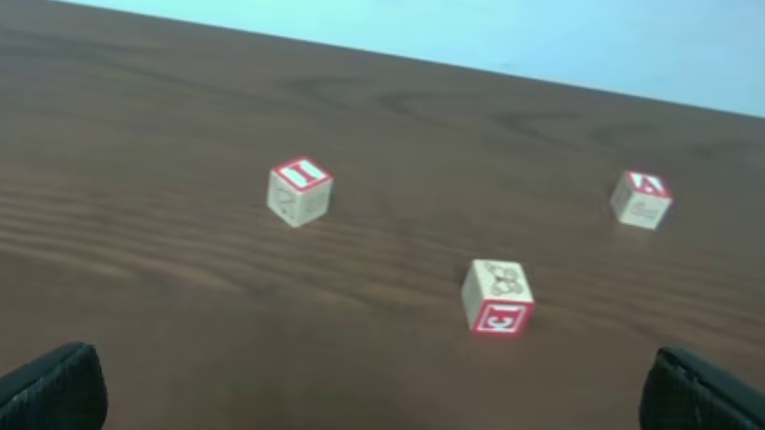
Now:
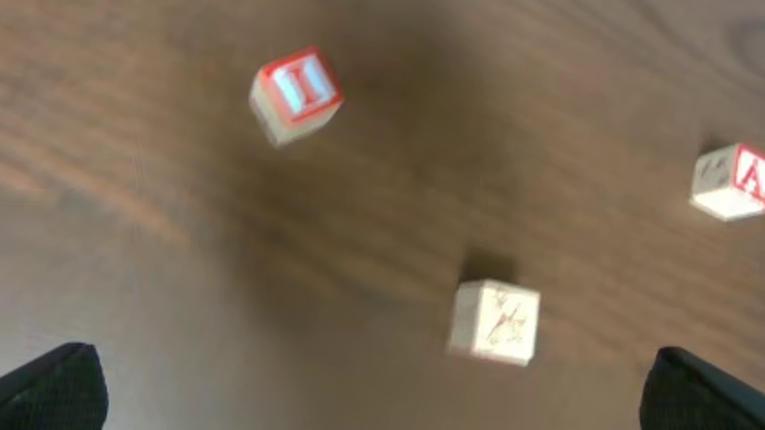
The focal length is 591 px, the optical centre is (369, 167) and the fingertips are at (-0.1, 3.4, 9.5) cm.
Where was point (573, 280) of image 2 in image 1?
[553, 280]
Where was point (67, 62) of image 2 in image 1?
[135, 204]
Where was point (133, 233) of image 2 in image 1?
[200, 290]
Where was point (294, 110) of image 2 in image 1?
[300, 186]
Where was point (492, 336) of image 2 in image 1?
[494, 291]
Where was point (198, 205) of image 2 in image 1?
[246, 268]
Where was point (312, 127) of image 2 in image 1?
[316, 214]
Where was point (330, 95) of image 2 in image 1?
[323, 176]
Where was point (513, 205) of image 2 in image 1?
[482, 242]
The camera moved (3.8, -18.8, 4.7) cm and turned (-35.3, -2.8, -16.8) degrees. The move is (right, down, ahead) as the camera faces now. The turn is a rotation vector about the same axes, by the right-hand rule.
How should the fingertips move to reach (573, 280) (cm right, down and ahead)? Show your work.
In image 1: (553, 280)
Lens distortion: small
Corrected for the turn = (553, 280) rotated by (35.3, 2.8, 16.8) degrees = (609, -37)
Shift in y = -37 - 280 = -317 px
Pixels from centre = -37 - 167 = -204 px
Depth = (focal length × move down - pixels from centre × move ahead) / shift = (591 × (-18.8) - (-204) × 4.7) / (-317) = (-11110.8 - (-958.8)) / (-317) = -10152 / (-317) = 32.0 cm
Right of the camera = (x - centre x) × depth / focal length = (573 - 369) × 32.0 / 591 = 11.0 cm
Down from the camera = (y - centre y) × depth / focal length = (280 - 167) × 32.0 / 591 = 6.1 cm
From the fingertips = (right, down, depth) - fingertips = (11.0, 6.1, 32.0) - (-0.1, 3.4, 9.5) = (11.1, 2.7, 22.5) cm
Between the fingers? no
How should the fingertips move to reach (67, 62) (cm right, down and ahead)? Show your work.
In image 1: (135, 204)
Lens distortion: small
Corrected for the turn = (135, 204) rotated by (35.3, 2.8, 16.8) degrees = (183, -276)
Shift in y = -276 - 62 = -338 px
Pixels from centre = -276 - 167 = -443 px
Depth = (focal length × move down - pixels from centre × move ahead) / shift = (591 × (-18.8) - (-443) × 4.7) / (-338) = (-11110.8 - (-2082.1)) / (-338) = -9028.7 / (-338) = 26.7 cm
Right of the camera = (x - centre x) × depth / focal length = (67 - 369) × 26.7 / 591 = -13.6 cm
Down from the camera = (y - centre y) × depth / focal length = (62 - 167) × 26.7 / 591 = -4.7 cm
From the fingertips = (right, down, depth) - fingertips = (-13.6, -4.7, 26.7) - (-0.1, 3.4, 9.5) = (-13.5, -8.1, 17.2) cm
Between the fingers? no
